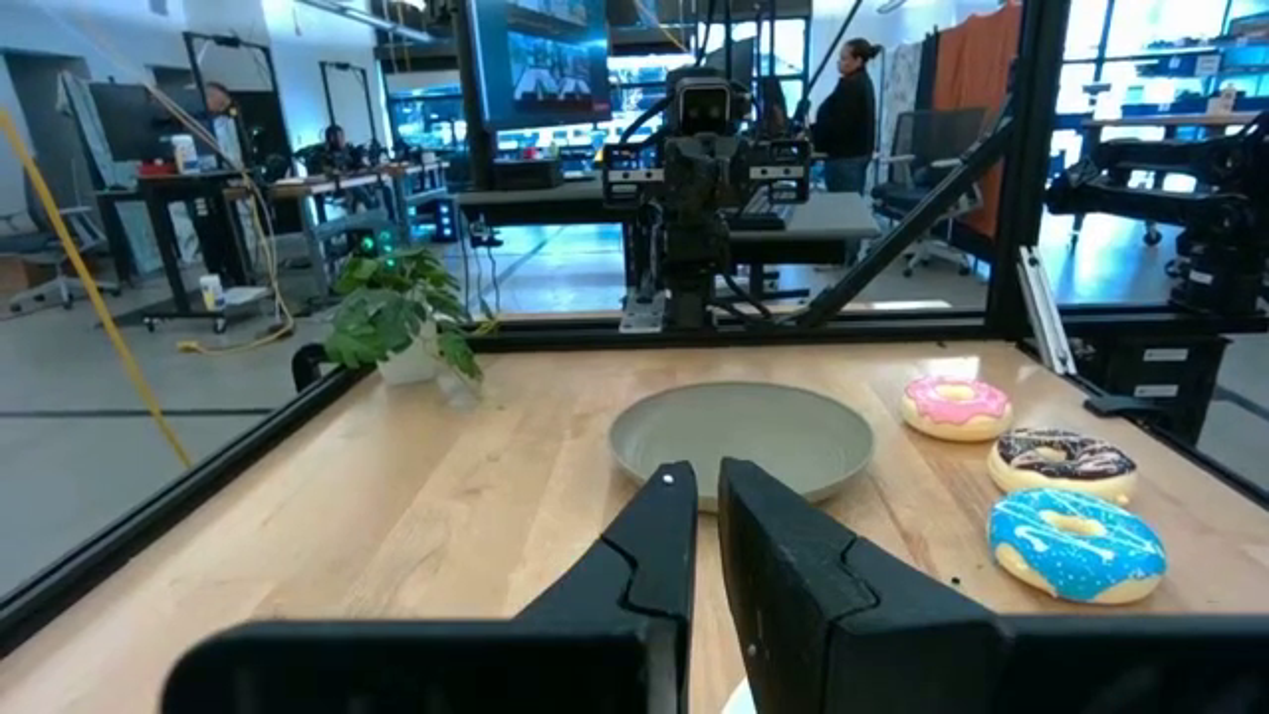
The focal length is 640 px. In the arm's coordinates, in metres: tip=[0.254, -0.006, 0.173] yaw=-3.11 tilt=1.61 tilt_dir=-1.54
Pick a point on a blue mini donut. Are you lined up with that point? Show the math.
Blue mini donut: pixel (1073, 544)
Going straight down, the gripper lands: below the image
Gap right in the image ≈ 0.217 m
Gap up in the image ≈ 0.196 m
Image right, in the arm's axes = (cos(yaw), sin(yaw)) = (cos(-3.11), sin(-3.11)) = (-1.000, -0.032)
Image up, in the arm's axes = (-sin(yaw), cos(yaw)) = (0.032, -1.000)
Move = gap right × image right + gap up × image up = 0.217 × (-1.000, -0.032) + 0.196 × (0.032, -1.000) = (-0.211, -0.203) m
Goal = tip + move = (0.254, -0.006) + (-0.211, -0.203) = (0.043, -0.209) m
Distance to move = √((-0.211)² + (-0.203)²) = 0.293 m
Lined up (within 0.02 m)? 0.293 ≥ 0.02, so no
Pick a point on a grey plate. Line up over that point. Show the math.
Grey plate: pixel (774, 425)
Going straight down, the gripper lands: below the image
Gap right in the image ≈ 0.095 m
Gap up in the image ≈ 0.390 m
Image right, in the arm's axes = (cos(yaw), sin(yaw)) = (cos(-3.11), sin(-3.11)) = (-1.000, -0.032)
Image up, in the arm's axes = (-sin(yaw), cos(yaw)) = (0.032, -1.000)
Move = gap right × image right + gap up × image up = 0.095 × (-1.000, -0.032) + 0.390 × (0.032, -1.000) = (-0.083, -0.393) m
Goal = tip + move = (0.254, -0.006) + (-0.083, -0.393) = (0.171, -0.399) m
Distance to move = √((-0.083)² + (-0.393)²) = 0.402 m
Lined up to begin with (within 0.02 m)? 0.402 ≥ 0.02, so no
